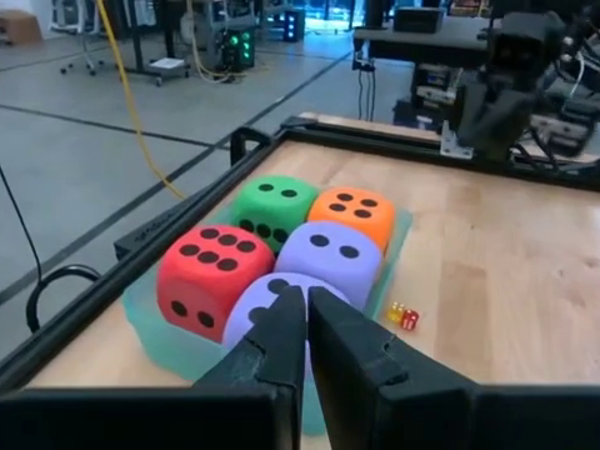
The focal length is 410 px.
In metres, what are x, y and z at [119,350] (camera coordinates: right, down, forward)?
(-0.157, 0.109, 0.336)

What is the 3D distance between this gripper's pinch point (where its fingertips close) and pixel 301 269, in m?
0.212

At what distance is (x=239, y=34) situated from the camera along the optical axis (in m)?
4.427

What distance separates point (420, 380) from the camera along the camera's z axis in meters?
0.061

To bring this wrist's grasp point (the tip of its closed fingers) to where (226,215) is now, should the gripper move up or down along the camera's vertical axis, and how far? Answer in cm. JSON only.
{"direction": "up", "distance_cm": 3.0}

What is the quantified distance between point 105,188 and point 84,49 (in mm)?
3283

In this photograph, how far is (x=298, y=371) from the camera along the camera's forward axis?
0.066 metres

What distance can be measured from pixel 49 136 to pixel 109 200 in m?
1.174

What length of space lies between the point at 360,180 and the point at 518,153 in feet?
0.921

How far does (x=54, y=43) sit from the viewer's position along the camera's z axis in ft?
17.206

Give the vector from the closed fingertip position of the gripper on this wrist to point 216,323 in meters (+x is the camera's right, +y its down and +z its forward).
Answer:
(-0.065, 0.054, 0.193)

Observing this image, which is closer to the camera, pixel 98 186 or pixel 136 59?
pixel 98 186

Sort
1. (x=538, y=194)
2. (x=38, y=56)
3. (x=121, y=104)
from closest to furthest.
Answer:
(x=538, y=194)
(x=121, y=104)
(x=38, y=56)

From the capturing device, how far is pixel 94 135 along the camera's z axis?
2888 millimetres

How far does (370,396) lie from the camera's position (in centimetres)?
6.3

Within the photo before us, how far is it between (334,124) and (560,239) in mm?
467

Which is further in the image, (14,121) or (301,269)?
(14,121)

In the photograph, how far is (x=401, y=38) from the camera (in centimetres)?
105.0

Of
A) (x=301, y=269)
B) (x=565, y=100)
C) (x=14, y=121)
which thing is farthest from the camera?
(x=14, y=121)

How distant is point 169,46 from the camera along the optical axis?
4.470 meters

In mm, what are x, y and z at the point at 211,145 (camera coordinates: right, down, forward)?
(-627, -559, 2821)

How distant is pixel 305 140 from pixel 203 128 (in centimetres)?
251.6

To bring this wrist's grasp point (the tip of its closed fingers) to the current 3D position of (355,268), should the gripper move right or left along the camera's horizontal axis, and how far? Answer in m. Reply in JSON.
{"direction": "right", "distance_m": 0.042}

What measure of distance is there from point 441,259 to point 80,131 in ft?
10.367

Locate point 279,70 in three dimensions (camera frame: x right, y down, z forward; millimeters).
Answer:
(-253, -1806, 4742)

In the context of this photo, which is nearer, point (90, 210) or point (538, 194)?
point (538, 194)

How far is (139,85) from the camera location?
158.69 inches
